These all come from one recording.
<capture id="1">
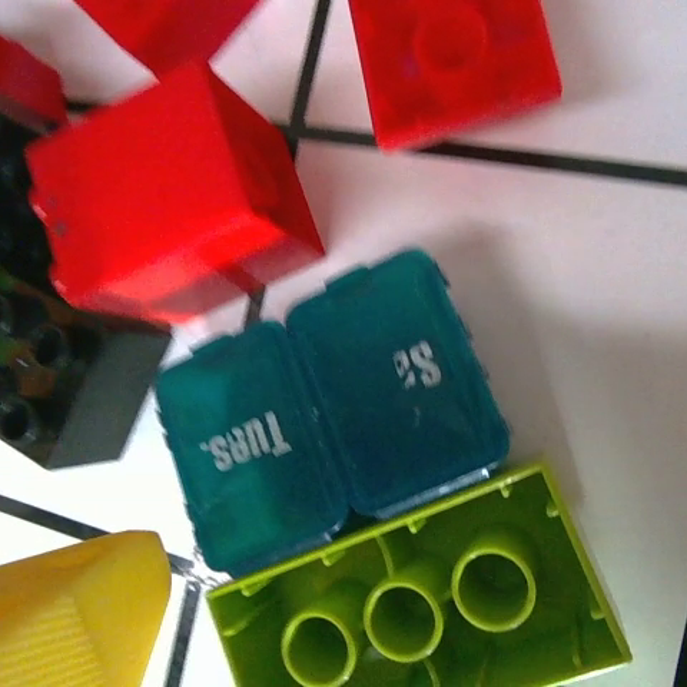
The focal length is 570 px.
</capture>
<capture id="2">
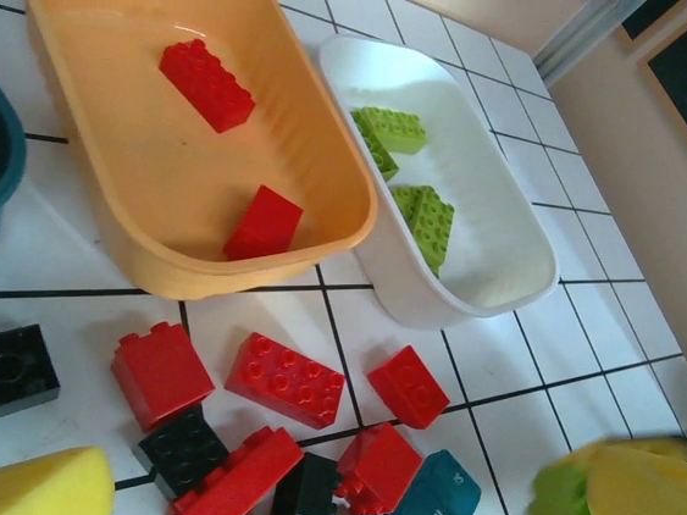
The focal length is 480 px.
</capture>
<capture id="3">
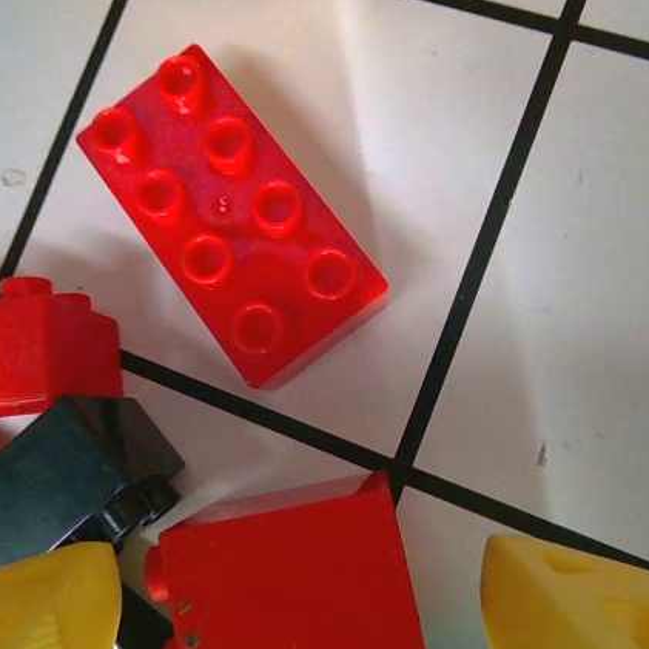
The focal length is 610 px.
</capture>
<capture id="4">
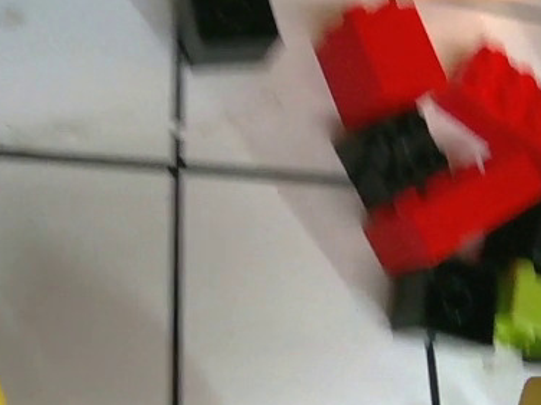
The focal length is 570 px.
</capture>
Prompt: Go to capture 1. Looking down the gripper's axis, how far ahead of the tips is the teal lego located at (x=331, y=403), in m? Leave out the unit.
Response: 0.012

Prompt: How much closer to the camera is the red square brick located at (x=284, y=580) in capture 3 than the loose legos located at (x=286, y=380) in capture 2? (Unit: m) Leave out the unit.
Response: 0.172

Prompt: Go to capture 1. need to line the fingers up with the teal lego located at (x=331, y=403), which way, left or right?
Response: left

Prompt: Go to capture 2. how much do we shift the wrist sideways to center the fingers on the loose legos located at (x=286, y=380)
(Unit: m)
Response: left 0.033

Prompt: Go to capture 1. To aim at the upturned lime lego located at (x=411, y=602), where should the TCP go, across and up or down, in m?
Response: left 0.004, then down 0.012

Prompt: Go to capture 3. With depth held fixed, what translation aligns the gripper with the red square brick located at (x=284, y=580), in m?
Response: left 0.002, then down 0.003

